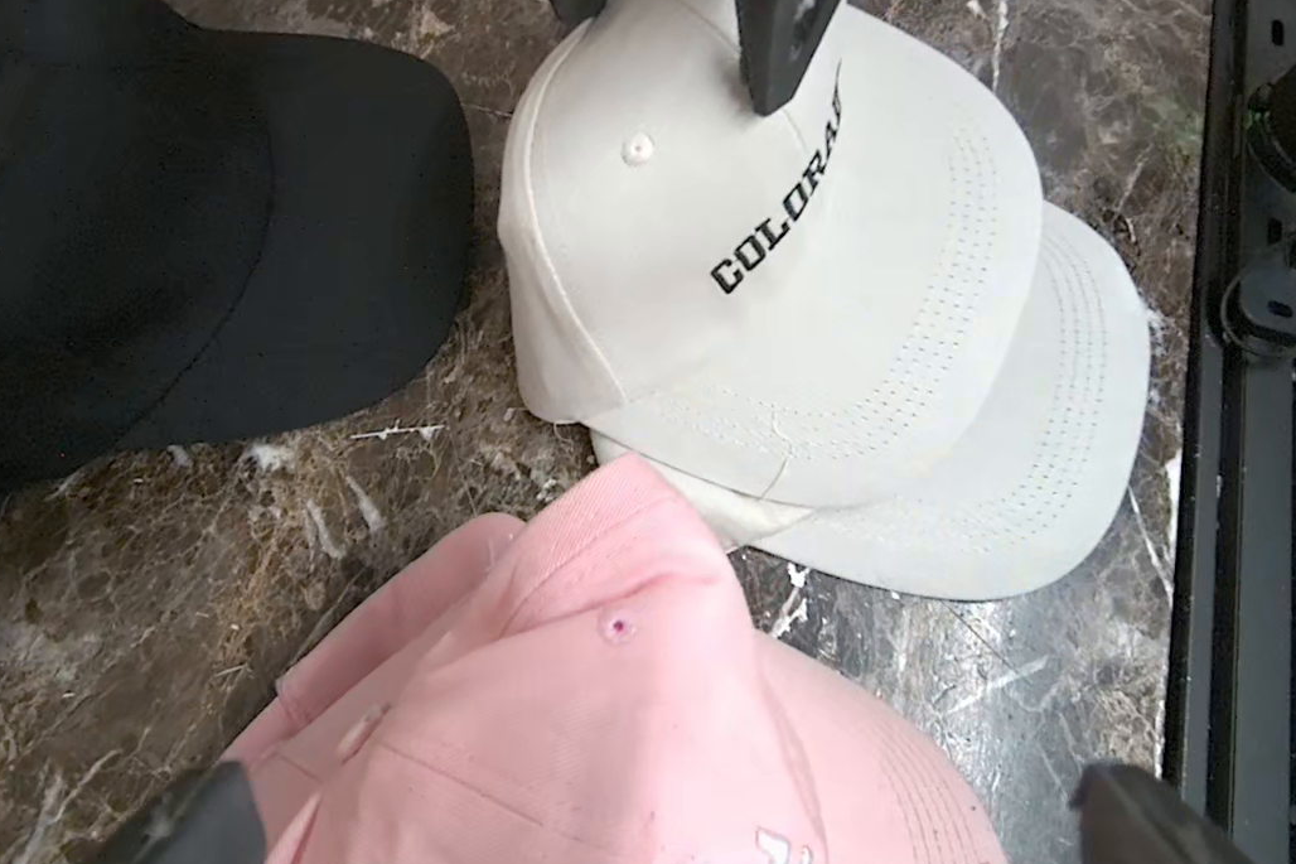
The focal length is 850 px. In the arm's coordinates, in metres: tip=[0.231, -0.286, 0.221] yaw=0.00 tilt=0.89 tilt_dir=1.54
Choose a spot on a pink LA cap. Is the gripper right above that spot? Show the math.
Pink LA cap: at (624, 854)
Spot straight below the gripper: (642, 766)
Offset right in the image ≈ -0.003 m
Offset up in the image ≈ -0.015 m
Image right, in the arm's axes = (cos(yaw), sin(yaw)) = (cos(0.00), sin(0.00)) = (1.000, 0.000)
Image up, in the arm's axes = (-sin(yaw), cos(yaw)) = (0.000, 1.000)
Move = offset right * image right + offset up * image up = -0.003 * (1.000, 0.000) + (-0.015) * (0.000, 1.000) = (-0.003, -0.015) m
Goal = tip + move = (0.231, -0.286) + (-0.003, -0.015) = (0.228, -0.301) m
Distance to move = sqrt((-0.003)^2 + (-0.015)^2) = 0.015 m
Lined up (within 0.02 m)? 0.015 < 0.02, so yes
